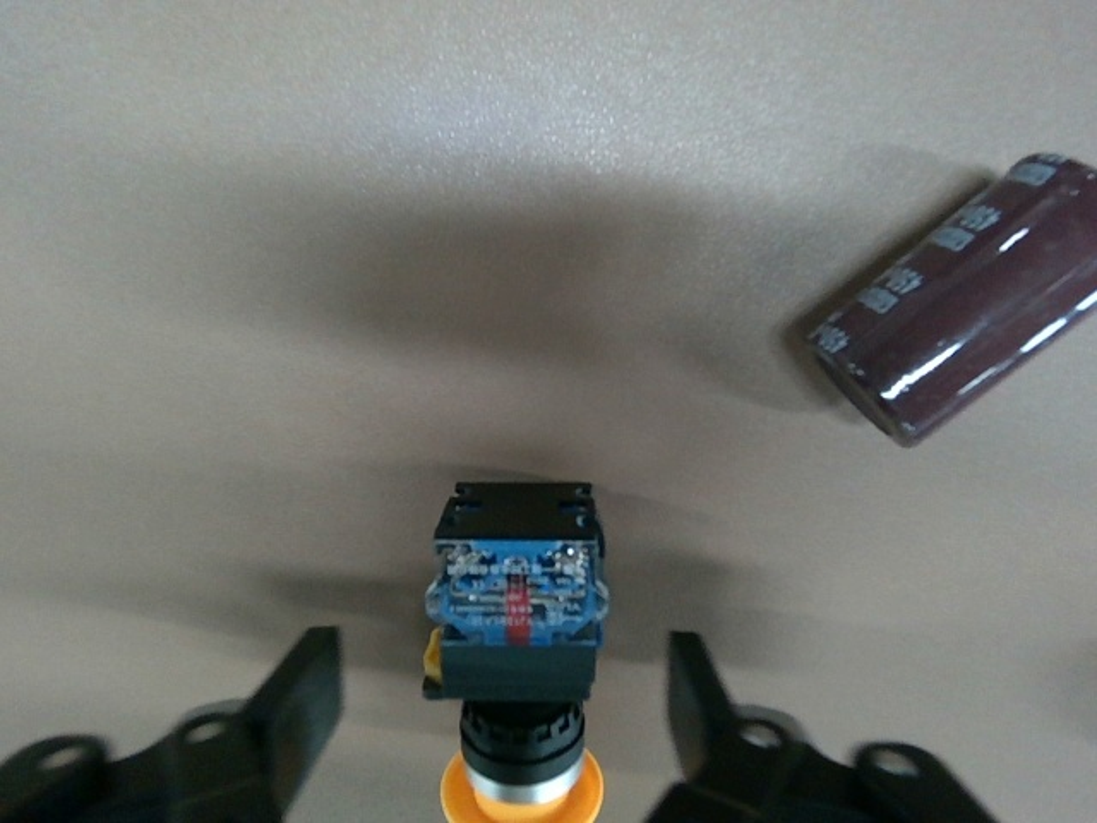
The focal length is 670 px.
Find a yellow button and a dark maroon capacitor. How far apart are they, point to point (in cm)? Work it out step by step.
Yellow button: pixel (515, 606), depth: about 13.3 cm
Dark maroon capacitor: pixel (959, 328), depth: about 11.8 cm
Difference in the image plane: about 9.7 cm
Depth difference = 13.3 - 11.8 = 1.5 cm
Distance = sqrt(difference in the image plane^2 + depth difference^2) = sqrt(9.7^2 + 1.5^2) = 9.8 cm
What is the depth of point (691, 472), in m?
0.15
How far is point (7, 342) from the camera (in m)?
0.14
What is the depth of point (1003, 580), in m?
0.16
